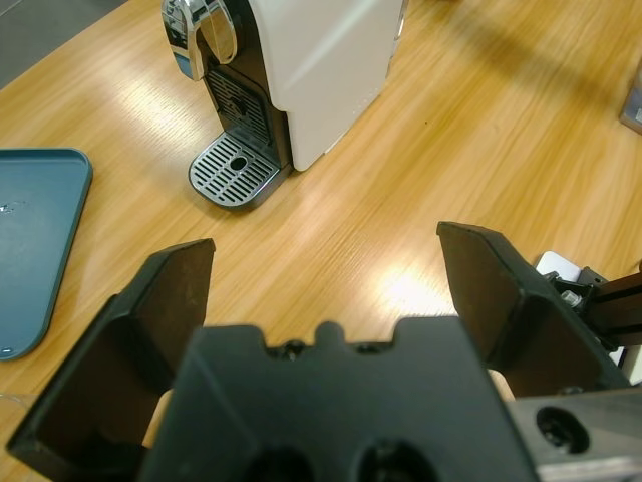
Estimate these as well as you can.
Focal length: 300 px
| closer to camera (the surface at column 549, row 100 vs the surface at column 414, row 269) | the surface at column 414, row 269 |
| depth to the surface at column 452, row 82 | 0.412 m |
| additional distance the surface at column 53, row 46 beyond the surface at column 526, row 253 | 1.113 m |
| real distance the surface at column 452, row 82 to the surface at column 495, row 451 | 0.485 m |
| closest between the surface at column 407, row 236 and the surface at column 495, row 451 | the surface at column 495, row 451 |
